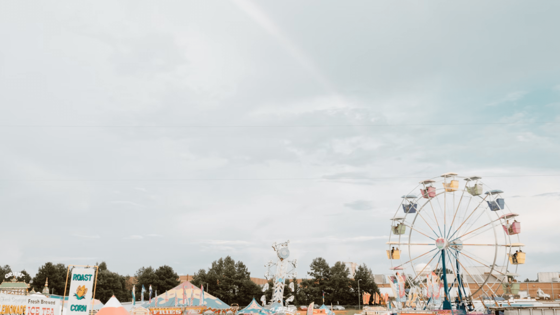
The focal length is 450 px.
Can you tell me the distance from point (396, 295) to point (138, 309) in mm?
24726

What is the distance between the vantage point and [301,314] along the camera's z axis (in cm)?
5872

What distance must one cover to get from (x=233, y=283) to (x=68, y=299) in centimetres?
6061

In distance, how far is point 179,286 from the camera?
176 feet

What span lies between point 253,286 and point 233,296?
374 centimetres

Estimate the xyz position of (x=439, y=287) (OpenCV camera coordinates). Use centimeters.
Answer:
(1403, 1150, 3941)

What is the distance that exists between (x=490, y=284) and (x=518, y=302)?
19.9 m

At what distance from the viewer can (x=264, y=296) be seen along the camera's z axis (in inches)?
1369

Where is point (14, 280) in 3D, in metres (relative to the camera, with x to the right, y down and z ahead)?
(-39.77, 18.36, 66.88)

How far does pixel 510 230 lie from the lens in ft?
129

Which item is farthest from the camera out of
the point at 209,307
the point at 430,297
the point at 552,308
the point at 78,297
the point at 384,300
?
the point at 384,300

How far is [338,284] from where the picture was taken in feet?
260

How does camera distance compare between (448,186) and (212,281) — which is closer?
(448,186)

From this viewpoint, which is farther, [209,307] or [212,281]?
[212,281]

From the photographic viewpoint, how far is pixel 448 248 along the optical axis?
1654 inches

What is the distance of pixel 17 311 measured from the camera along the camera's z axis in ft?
68.2

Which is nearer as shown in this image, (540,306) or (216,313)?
(540,306)

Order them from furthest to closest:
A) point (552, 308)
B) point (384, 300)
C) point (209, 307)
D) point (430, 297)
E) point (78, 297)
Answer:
1. point (384, 300)
2. point (209, 307)
3. point (430, 297)
4. point (552, 308)
5. point (78, 297)

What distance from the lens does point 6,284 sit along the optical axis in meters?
62.3

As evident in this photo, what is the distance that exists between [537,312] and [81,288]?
107 feet

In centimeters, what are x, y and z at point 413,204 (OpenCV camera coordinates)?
(1365, 481, 4562)

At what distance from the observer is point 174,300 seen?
5219 centimetres

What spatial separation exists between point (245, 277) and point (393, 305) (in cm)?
3415
